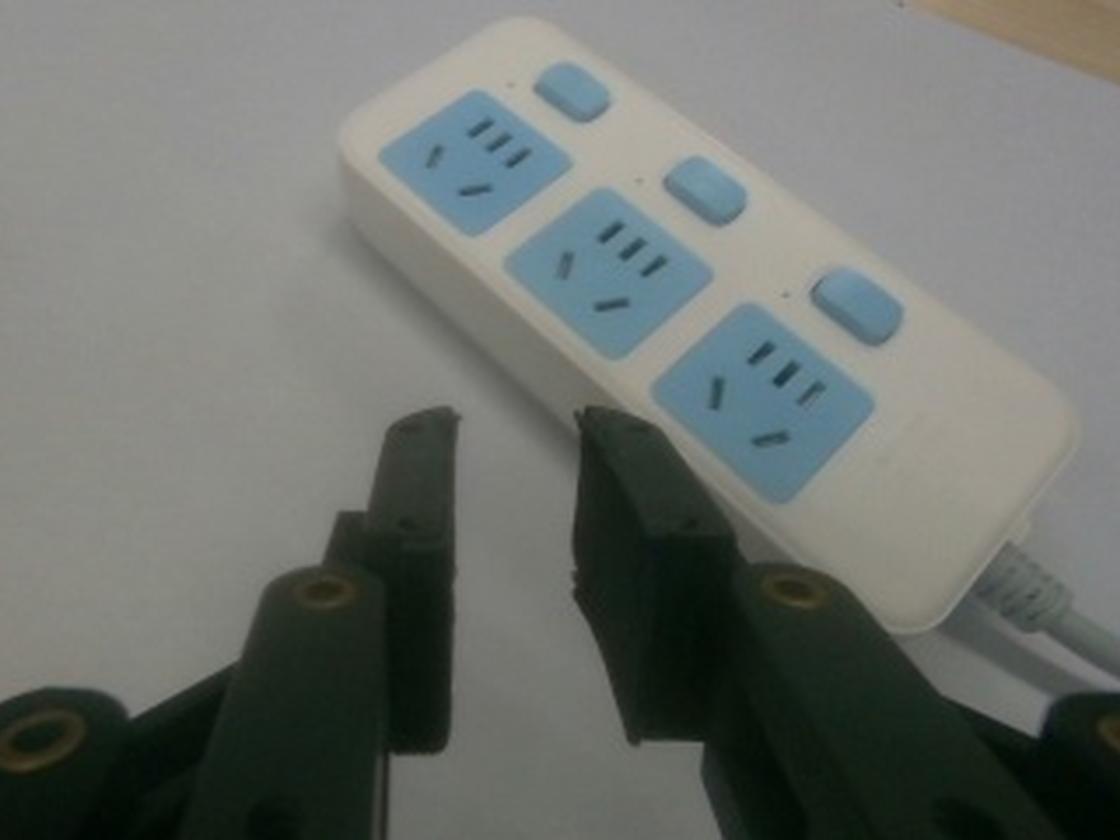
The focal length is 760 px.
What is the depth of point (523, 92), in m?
0.187
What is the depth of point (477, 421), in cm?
18.2
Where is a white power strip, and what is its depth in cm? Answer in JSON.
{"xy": [670, 299], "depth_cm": 16.1}
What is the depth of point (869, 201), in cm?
21.3
